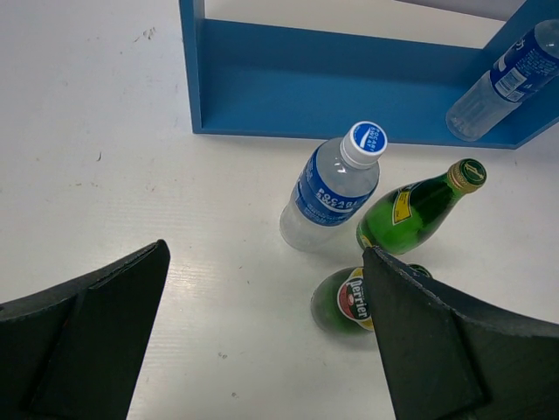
### Compute the depth of the surface at column 148, row 270 in camera coordinates. A rough figure will do.
5 inches.

### Compute the depth of the surface at column 293, row 325 in camera coordinates. A rough figure will do.
15 inches.

### Compute the depth of the surface at column 300, row 155 in camera coordinates. A rough figure will do.
19 inches.

### Compute the depth of the surface at column 207, row 360 in camera coordinates. A rough figure will do.
14 inches.

### Compute the depth of the surface at column 151, row 136 in camera coordinates. A rough figure will do.
17 inches.

### Compute the depth of the surface at column 503, row 36 in camera coordinates. A rough figure will do.
22 inches.

### Guess how far the surface at column 257, row 129 is from the lens. A rough figure will do.
18 inches.

